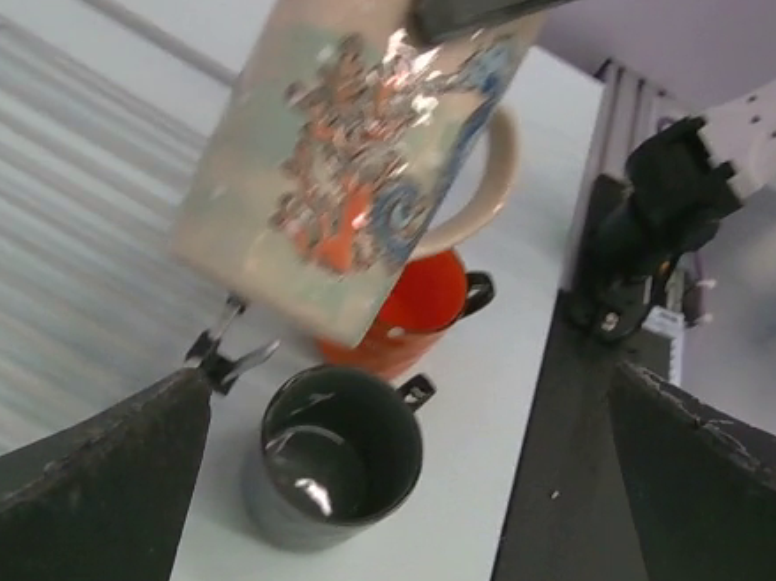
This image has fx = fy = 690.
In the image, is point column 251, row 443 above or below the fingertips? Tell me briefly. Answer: In the image, point column 251, row 443 is below the fingertips.
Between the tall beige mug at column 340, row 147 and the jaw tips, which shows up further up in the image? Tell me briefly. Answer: The tall beige mug at column 340, row 147 is further up in the image.
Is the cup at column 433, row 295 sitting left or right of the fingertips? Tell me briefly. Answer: Hmm, right.
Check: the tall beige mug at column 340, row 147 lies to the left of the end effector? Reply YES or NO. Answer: YES
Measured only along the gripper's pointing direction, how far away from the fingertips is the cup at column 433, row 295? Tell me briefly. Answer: Approx. 221 mm.
